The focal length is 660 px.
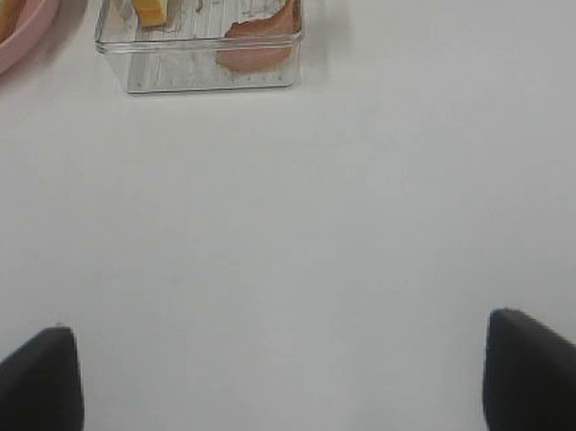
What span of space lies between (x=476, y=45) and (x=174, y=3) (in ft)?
0.736

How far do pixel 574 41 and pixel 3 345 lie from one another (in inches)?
15.94

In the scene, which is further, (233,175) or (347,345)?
(233,175)

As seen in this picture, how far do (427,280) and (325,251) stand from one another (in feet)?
0.189

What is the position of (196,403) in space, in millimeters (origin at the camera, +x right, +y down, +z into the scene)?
(-45, 93, 331)

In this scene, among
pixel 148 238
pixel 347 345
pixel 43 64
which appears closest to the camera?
pixel 347 345

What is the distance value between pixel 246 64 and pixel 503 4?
0.642 feet

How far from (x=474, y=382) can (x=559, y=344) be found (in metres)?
0.241

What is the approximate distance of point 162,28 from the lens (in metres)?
0.483

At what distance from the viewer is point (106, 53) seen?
1.340 feet

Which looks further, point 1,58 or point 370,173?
point 1,58

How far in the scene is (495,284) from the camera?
359 millimetres

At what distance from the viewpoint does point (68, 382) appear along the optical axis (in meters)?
0.113

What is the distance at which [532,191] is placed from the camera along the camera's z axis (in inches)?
15.34

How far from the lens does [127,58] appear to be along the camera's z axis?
415mm

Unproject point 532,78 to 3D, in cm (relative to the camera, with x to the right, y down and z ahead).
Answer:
(16.0, -9.0, 43.8)

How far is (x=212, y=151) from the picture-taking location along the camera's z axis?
418 mm

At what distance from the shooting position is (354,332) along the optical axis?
34.7cm

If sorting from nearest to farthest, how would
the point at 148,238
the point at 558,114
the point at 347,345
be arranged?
the point at 347,345 → the point at 148,238 → the point at 558,114

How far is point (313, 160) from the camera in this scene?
410 millimetres

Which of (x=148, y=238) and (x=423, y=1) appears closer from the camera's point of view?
(x=148, y=238)

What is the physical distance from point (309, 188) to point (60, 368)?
0.297 metres

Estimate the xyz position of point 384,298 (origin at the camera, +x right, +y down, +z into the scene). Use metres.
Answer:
(0.052, 0.044, 0.357)
